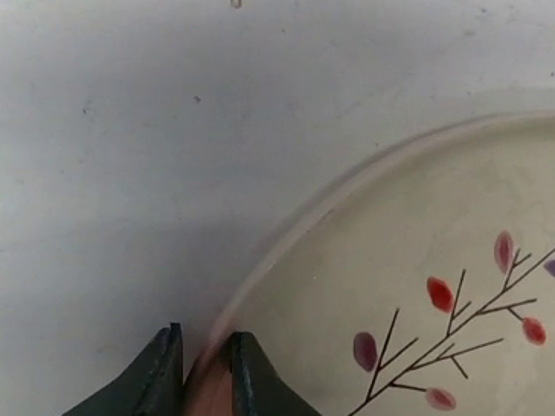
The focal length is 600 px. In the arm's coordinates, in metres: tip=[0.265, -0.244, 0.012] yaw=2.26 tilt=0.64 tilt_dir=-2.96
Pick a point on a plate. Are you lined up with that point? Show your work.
Plate: at (537, 282)
Spot straight below the gripper: (205, 341)
Offset right in the picture ≈ 0.097 m
Offset up in the picture ≈ 0.007 m
Picture right, in the arm's axes = (cos(yaw), sin(yaw)) = (cos(2.26), sin(2.26)) = (-0.636, 0.772)
Picture up, in the arm's axes = (-sin(yaw), cos(yaw)) = (-0.772, -0.636)
Move = offset right × picture right + offset up × picture up = 0.097 × (-0.636, 0.772) + 0.007 × (-0.772, -0.636) = (-0.067, 0.070) m
Target = tip + move = (0.265, -0.244) + (-0.067, 0.070) = (0.198, -0.174) m
Length of the move = √((-0.067)² + 0.070²) = 0.097 m
Lined up (within 0.02 m)? 0.097 ≥ 0.02, so no
